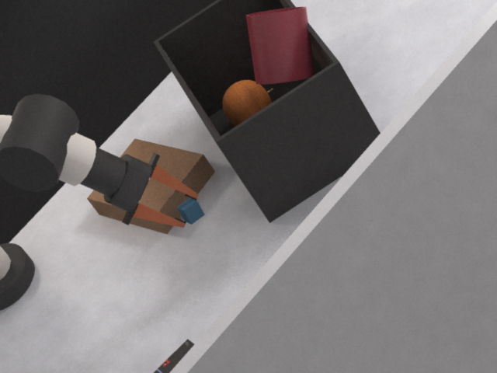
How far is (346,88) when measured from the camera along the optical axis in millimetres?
2276

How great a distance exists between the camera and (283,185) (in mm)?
2328

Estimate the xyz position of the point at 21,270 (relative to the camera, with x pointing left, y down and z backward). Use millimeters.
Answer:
(340, 126, -2488)

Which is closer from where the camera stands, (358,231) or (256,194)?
(358,231)

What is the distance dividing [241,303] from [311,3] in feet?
3.42

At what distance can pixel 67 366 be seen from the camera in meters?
2.35

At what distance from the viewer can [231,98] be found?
246.6 centimetres

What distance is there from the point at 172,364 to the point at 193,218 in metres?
0.23

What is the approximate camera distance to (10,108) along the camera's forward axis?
2717mm

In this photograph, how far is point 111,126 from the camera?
2859 millimetres

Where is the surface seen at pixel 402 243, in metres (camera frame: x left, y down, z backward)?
(-0.171, 0.063, -1.844)

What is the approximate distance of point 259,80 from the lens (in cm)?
234.3

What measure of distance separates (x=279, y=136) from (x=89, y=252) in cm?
39.2

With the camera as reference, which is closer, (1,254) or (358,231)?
(358,231)

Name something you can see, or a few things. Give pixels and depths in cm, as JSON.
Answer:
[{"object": "block", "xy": [190, 210], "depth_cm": 228.2}]

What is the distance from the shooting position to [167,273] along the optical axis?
238.4 centimetres

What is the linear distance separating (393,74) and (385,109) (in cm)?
7.2

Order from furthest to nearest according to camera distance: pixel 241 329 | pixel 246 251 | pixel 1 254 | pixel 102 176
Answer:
pixel 1 254, pixel 246 251, pixel 102 176, pixel 241 329
